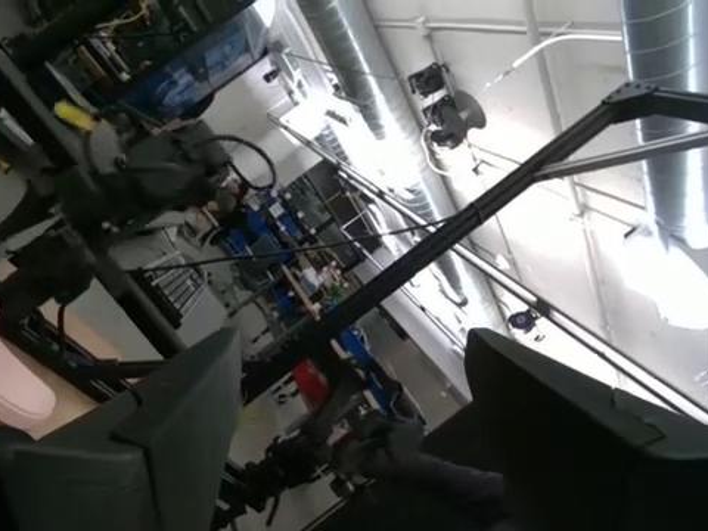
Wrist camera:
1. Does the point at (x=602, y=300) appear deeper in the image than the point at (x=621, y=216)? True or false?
true
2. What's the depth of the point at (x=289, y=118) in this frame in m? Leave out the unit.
5.1
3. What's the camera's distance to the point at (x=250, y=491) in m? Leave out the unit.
0.9
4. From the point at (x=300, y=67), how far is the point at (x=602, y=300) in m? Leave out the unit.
3.7
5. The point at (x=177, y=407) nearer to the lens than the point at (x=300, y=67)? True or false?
true
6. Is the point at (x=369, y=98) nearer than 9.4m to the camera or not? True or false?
true
